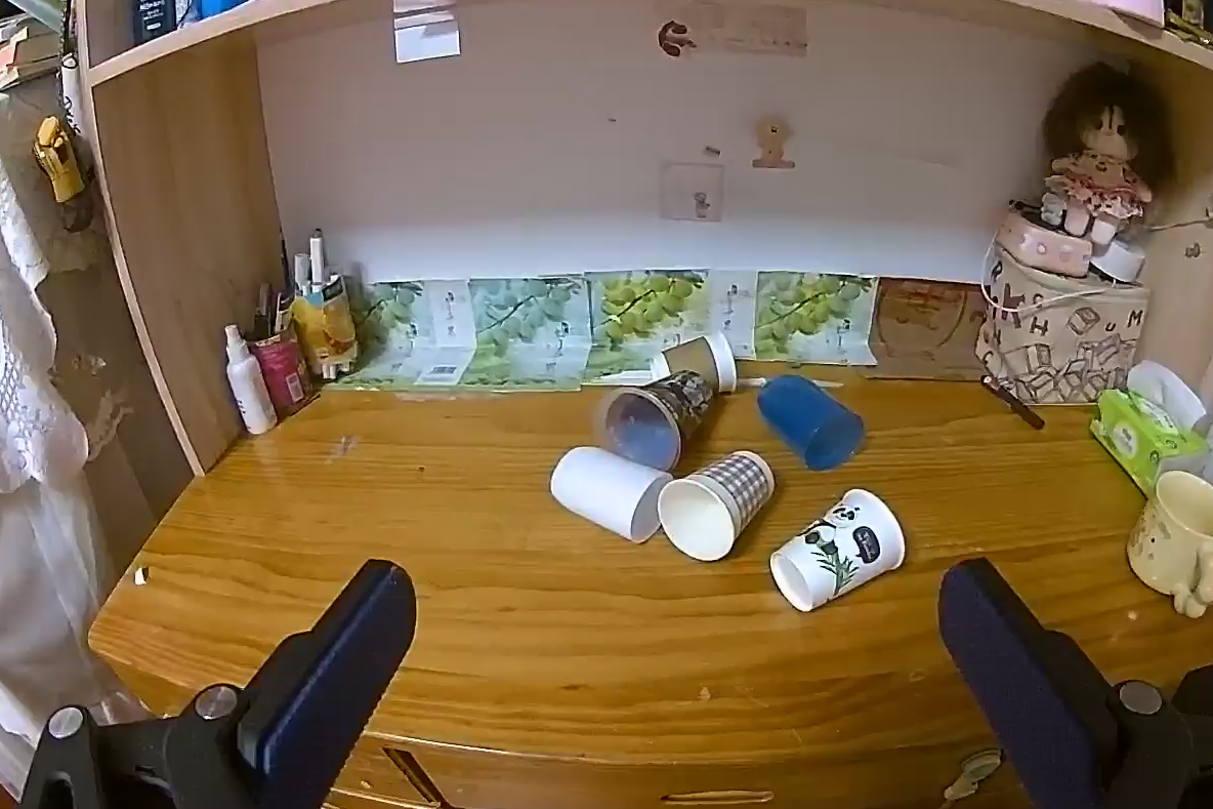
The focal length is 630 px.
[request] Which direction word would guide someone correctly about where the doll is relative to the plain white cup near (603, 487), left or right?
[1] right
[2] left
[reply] 1
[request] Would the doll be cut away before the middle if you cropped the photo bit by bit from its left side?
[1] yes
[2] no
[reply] 2
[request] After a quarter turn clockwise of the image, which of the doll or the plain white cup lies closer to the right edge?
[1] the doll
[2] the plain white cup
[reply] 1
